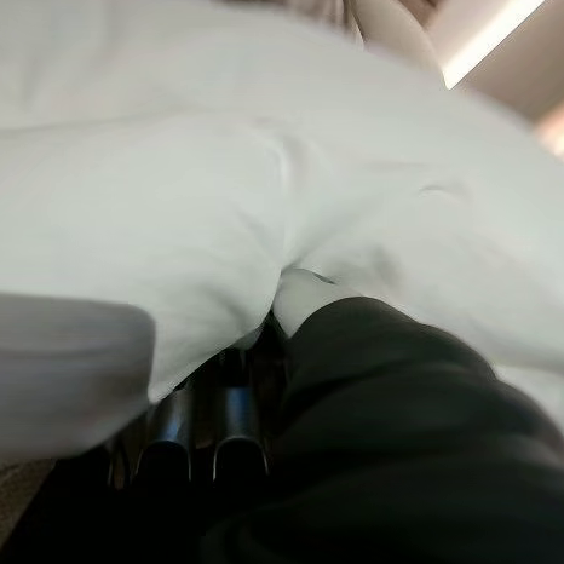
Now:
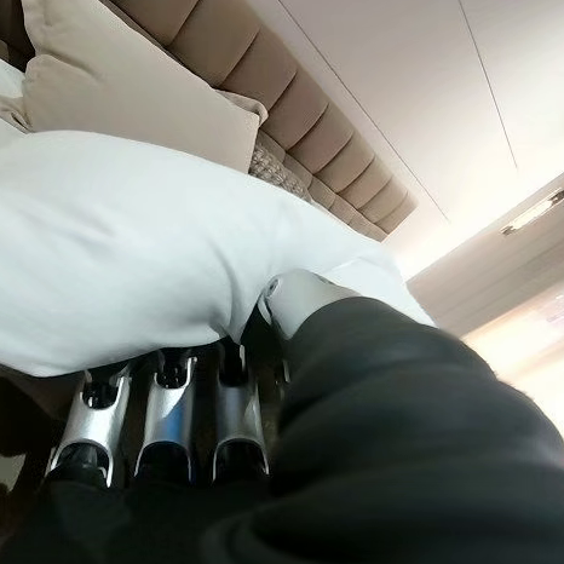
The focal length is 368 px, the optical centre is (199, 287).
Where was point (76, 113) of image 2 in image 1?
out of view
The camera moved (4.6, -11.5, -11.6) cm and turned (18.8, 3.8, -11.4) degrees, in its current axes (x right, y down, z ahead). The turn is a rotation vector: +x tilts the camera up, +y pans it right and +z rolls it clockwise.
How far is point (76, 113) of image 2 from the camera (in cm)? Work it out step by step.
Same point in image 1: out of view, so can't triangulate
Depth: about 67.9 cm
